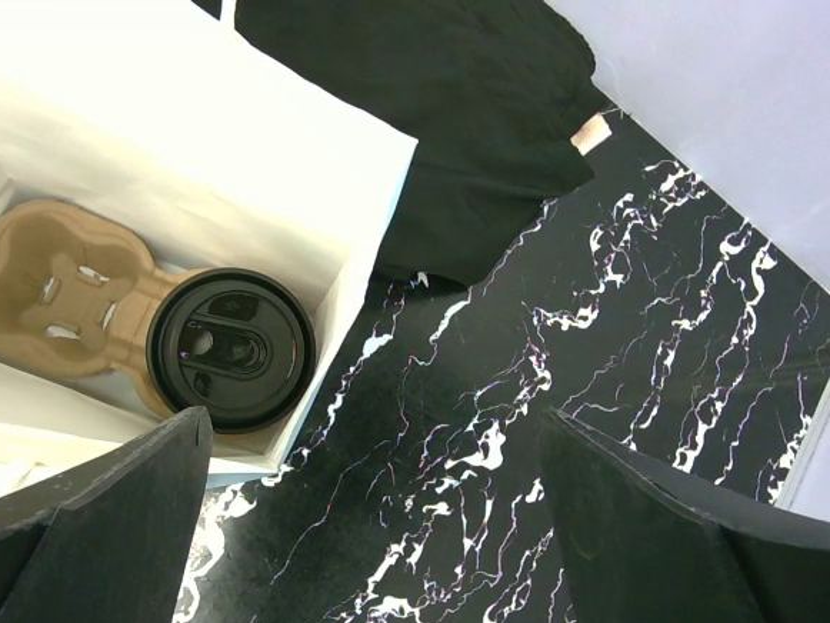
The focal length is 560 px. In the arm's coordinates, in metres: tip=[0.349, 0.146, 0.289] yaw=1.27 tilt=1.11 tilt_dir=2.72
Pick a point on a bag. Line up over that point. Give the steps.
Bag: at (136, 113)
Where the gripper would land: (284, 456)
Gap right in the picture ~ -0.083 m
Gap up in the picture ~ 0.136 m
Picture right, in the arm's axes = (cos(yaw), sin(yaw)) = (cos(1.27), sin(1.27)) = (0.296, 0.955)
Picture up, in the arm's axes = (-sin(yaw), cos(yaw)) = (-0.955, 0.296)
Move = gap right * picture right + gap up * picture up = -0.083 * (0.296, 0.955) + 0.136 * (-0.955, 0.296) = (-0.154, -0.039) m
New position = tip + move = (0.349, 0.146) + (-0.154, -0.039) = (0.195, 0.107) m
Length of the move = sqrt((-0.154)**2 + (-0.039)**2) = 0.159 m
Lined up before the move (within 0.02 m)? 0.159 >= 0.02, so no
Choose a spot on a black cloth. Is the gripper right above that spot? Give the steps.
Black cloth: at (482, 79)
Where the gripper would land: (284, 456)
Gap right in the picture ~ 0.137 m
Gap up in the picture ~ 0.287 m
Picture right, in the arm's axes = (cos(yaw), sin(yaw)) = (cos(1.27), sin(1.27)) = (0.296, 0.955)
Picture up, in the arm's axes = (-sin(yaw), cos(yaw)) = (-0.955, 0.296)
Move = gap right * picture right + gap up * picture up = 0.137 * (0.296, 0.955) + 0.287 * (-0.955, 0.296) = (-0.234, 0.216) m
New position = tip + move = (0.349, 0.146) + (-0.234, 0.216) = (0.115, 0.362) m
Length of the move = sqrt((-0.234)**2 + 0.216**2) = 0.318 m
Lined up (within 0.02 m)? 0.318 >= 0.02, so no
